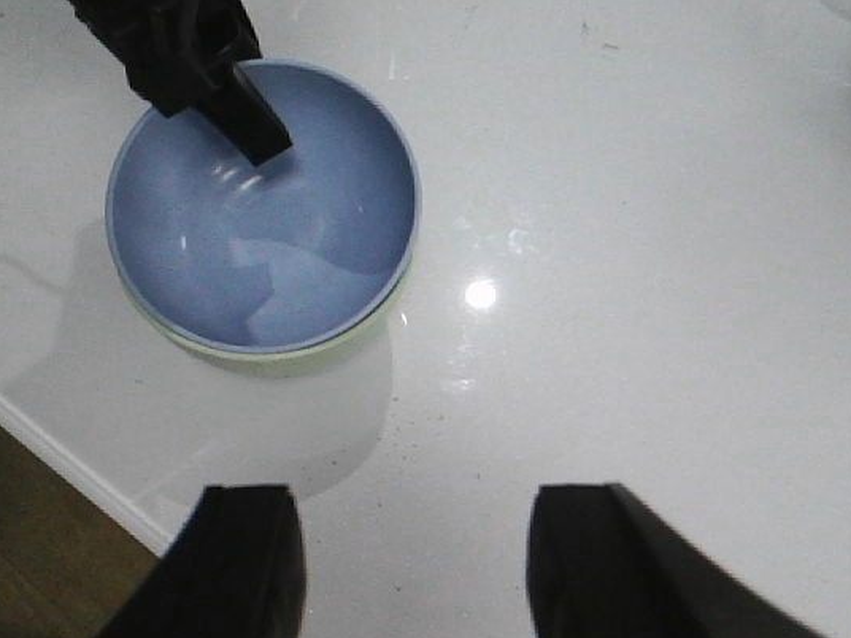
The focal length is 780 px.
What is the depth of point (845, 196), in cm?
44.5
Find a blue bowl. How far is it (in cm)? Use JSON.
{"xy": [248, 261], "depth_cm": 38.2}
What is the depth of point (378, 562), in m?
0.338
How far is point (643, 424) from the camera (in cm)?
37.3
